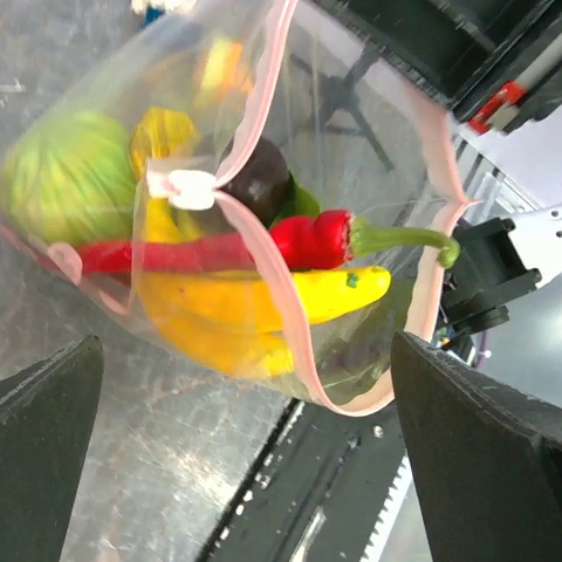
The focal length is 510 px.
**In gripper-forward terms, how far away is the red chili at (331,239) from the tips?
Options: 25.0cm | 6.3cm | 12.6cm | 49.6cm**
6.3cm

**Figure out whether the red chili at (331,239) lies left or right of the hand.
Options: right | left**
right

